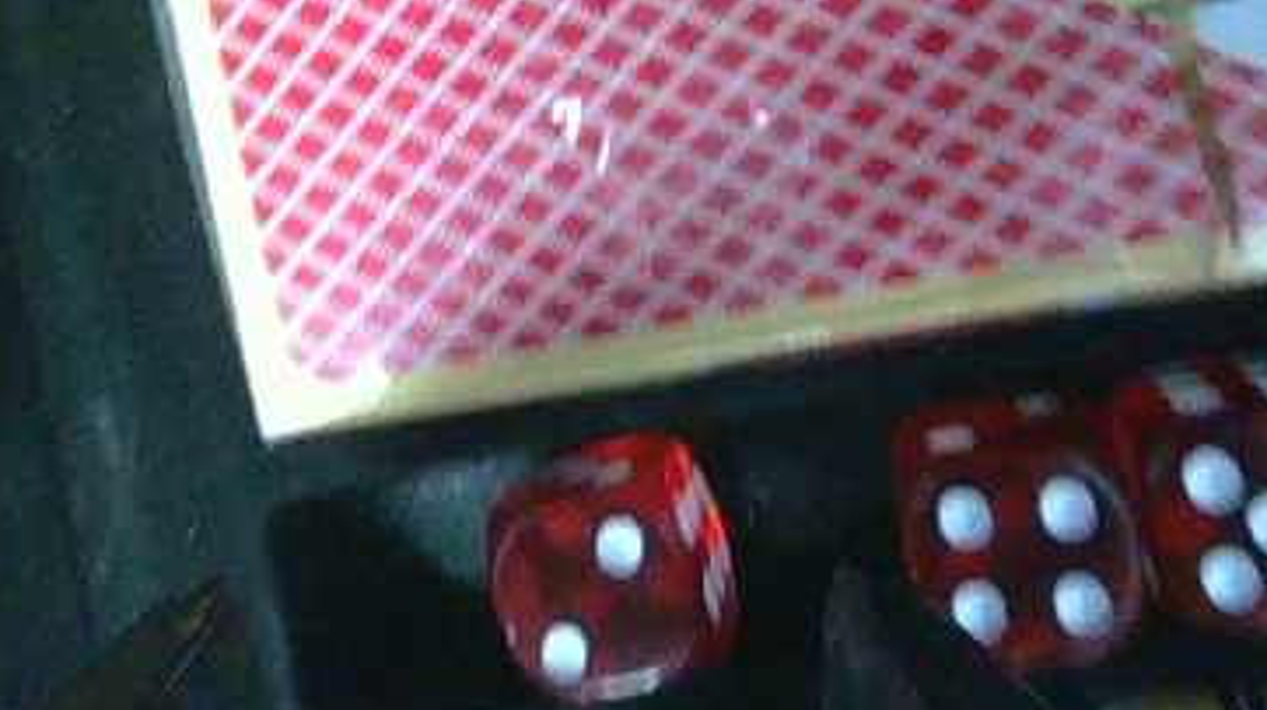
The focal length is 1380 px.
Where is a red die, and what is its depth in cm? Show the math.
Position in the image: (607, 547)
Edge pixels: (573, 455), (651, 690)
Size in pixels = √((651 − 573)² + (690 − 455)²) = 248 px
Real size ≈ 1.8 cm
Depth = focal length × real size ÷ size in pixels = 1380 × 1.8 ÷ 248 = 10.0 cm
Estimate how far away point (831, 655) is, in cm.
9.3
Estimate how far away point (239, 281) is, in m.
0.10
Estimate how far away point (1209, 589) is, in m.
0.09
